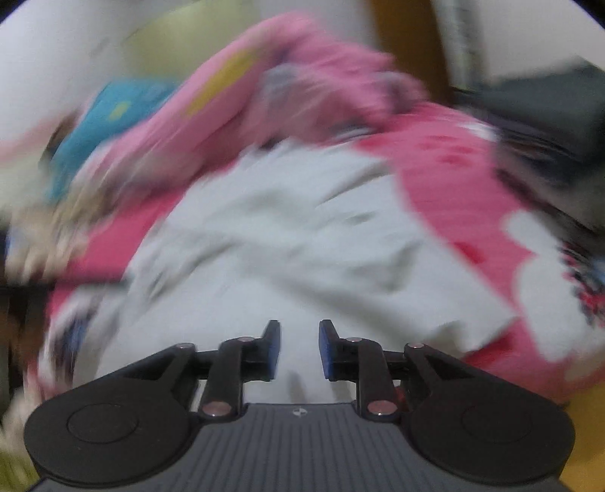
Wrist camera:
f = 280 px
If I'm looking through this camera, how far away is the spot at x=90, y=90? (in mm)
approximately 1240 millimeters

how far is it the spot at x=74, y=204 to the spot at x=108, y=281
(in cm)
approximately 60.4 centimeters

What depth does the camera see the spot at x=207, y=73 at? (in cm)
approximately 57.0 centimeters

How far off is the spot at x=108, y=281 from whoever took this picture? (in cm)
approximately 35.3 centimeters

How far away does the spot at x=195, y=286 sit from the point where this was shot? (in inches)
approximately 11.0 inches

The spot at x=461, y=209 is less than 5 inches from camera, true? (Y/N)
N

